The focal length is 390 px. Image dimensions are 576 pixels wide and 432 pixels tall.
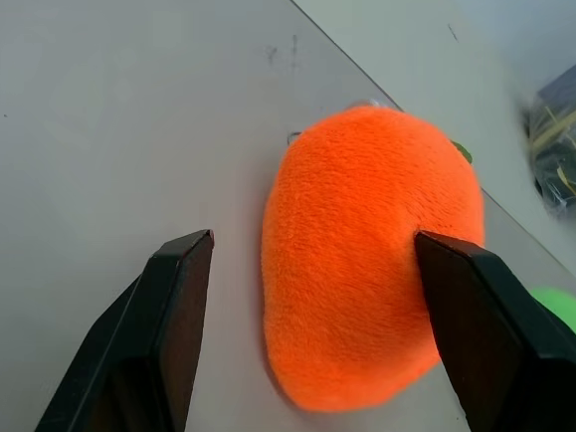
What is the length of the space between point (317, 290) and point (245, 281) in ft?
0.102

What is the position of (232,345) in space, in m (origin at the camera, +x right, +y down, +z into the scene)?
(-0.016, 0.038, 0.114)

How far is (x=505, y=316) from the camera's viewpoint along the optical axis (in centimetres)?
6.6

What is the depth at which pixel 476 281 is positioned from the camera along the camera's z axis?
0.074 m

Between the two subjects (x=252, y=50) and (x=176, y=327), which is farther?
(x=252, y=50)

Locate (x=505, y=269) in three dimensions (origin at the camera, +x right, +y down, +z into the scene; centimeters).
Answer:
(4.2, 1.0, 7.6)

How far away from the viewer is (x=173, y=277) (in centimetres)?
7.3

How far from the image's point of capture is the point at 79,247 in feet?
0.330

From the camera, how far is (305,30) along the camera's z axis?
0.226 metres

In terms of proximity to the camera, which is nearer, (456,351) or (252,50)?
(456,351)

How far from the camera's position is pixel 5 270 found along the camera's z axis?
0.089 m

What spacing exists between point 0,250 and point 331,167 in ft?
0.281

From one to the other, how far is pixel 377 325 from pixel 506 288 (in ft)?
0.119

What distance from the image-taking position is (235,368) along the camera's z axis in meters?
0.111

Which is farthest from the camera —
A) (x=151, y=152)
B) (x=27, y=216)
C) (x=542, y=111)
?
(x=542, y=111)

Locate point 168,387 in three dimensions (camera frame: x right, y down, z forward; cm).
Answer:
(-2.0, 2.9, 6.4)

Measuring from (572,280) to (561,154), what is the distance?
0.136 metres

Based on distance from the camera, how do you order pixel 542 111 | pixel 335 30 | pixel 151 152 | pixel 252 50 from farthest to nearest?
pixel 542 111
pixel 335 30
pixel 252 50
pixel 151 152

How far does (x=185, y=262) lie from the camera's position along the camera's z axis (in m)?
0.078

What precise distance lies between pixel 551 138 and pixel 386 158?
0.383 metres

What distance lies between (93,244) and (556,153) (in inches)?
16.75

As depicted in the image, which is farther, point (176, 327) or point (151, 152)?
point (151, 152)

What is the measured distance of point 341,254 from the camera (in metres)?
0.103
